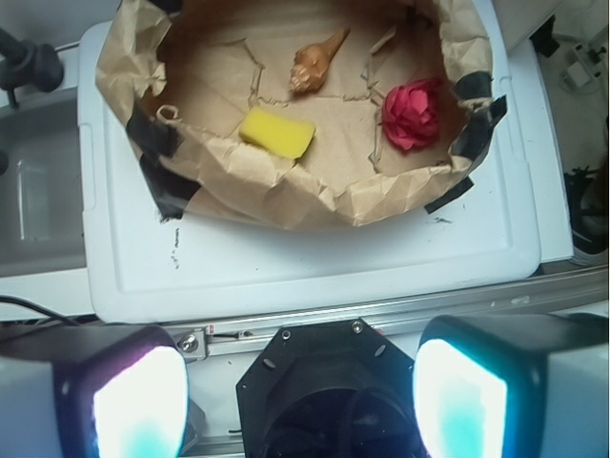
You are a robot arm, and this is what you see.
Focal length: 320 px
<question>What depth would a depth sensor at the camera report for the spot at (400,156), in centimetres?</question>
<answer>28.5 cm.</answer>
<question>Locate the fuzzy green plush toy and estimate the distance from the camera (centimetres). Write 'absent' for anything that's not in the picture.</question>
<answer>absent</answer>
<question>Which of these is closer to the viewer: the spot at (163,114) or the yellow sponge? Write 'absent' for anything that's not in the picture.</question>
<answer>The spot at (163,114).</answer>
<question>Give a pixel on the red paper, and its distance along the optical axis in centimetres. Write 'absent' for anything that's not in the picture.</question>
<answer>(415,114), 23.9 cm</answer>
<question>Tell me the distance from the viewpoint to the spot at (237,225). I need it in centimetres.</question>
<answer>28.8 cm.</answer>
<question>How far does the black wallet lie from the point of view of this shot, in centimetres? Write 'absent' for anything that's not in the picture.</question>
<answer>absent</answer>
